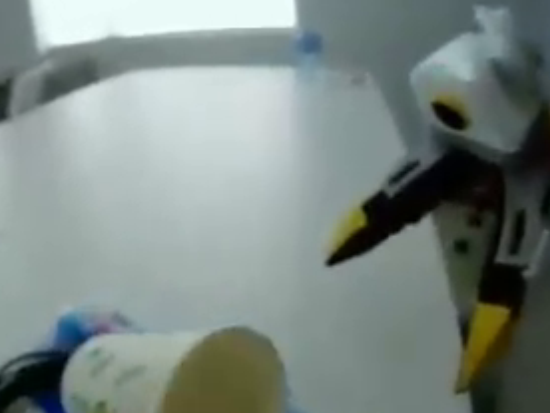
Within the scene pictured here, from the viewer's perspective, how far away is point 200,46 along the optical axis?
2.442m

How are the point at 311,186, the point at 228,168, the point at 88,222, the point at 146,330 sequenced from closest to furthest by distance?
the point at 146,330 → the point at 88,222 → the point at 311,186 → the point at 228,168

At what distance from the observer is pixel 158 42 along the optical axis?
8.081 feet

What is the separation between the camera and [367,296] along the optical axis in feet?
1.304

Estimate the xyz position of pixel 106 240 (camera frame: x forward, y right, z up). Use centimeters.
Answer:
(47.9, -20.1, -3.9)

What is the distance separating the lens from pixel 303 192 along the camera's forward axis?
61.3 cm

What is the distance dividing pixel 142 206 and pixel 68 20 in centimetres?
259.1

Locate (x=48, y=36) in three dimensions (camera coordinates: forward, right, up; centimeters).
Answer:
(253.3, -150.2, 126.6)

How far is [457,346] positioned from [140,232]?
377 mm

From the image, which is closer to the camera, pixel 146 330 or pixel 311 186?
pixel 146 330

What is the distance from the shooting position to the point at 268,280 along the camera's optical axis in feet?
1.365

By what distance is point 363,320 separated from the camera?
36.7 cm

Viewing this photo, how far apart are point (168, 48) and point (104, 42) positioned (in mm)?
459

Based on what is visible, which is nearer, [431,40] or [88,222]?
[88,222]

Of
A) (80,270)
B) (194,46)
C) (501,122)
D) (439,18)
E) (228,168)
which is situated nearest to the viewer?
(501,122)

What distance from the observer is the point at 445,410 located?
275 millimetres

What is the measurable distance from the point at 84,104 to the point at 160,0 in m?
1.413

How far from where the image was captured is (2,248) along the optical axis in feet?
1.482

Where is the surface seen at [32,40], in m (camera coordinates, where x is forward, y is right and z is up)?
(2.480, -1.604, 1.238)

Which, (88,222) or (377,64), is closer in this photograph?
(88,222)

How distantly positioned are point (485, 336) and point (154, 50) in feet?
8.730

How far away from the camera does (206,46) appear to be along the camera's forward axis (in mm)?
2431

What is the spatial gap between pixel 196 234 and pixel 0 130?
96.4cm
